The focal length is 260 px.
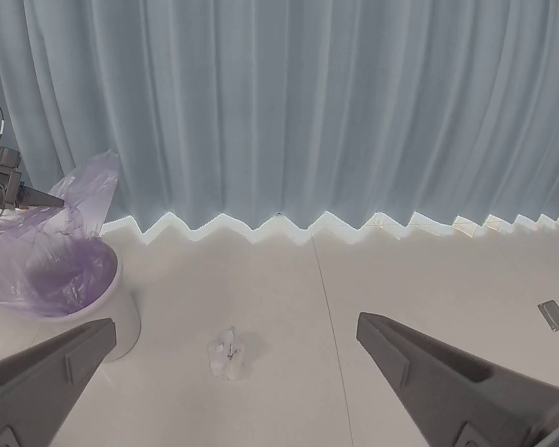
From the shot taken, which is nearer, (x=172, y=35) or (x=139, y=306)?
(x=172, y=35)

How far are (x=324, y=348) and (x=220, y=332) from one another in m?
0.25

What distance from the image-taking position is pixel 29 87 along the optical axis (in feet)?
1.73

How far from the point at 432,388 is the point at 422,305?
75.4 centimetres

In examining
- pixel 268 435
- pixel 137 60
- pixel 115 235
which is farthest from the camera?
pixel 115 235

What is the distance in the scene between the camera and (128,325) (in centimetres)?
51.8

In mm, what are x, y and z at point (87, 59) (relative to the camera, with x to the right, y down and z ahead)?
(-544, -467, 541)

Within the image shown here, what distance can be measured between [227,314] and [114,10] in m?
0.85

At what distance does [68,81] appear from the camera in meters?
0.53

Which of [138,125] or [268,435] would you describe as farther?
[138,125]

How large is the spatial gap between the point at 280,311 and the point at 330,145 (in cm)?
48.3

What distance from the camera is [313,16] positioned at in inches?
20.60

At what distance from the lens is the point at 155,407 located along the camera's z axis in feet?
1.52

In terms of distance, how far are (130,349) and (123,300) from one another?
17.4cm

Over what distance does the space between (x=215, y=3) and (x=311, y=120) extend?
0.41 m

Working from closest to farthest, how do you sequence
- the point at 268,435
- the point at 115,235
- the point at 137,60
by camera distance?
the point at 268,435
the point at 137,60
the point at 115,235

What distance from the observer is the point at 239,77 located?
611 millimetres

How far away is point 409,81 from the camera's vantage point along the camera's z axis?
62.4 cm

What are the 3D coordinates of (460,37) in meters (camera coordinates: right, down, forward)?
(0.519, -0.482, 0.548)

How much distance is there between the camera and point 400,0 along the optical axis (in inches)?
19.13

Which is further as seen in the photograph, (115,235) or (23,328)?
(115,235)

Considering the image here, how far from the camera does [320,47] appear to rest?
0.55m

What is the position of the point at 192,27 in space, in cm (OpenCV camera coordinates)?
(-21.0, -49.8, 53.3)
